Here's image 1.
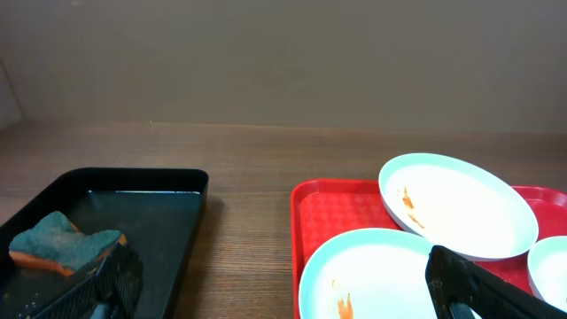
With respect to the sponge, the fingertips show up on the right side of the frame.
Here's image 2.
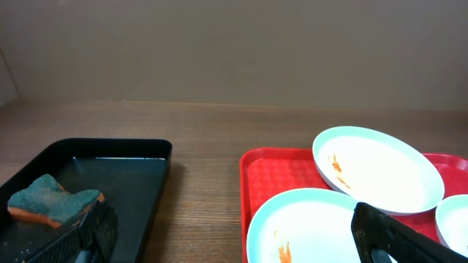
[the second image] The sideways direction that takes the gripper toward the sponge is left.
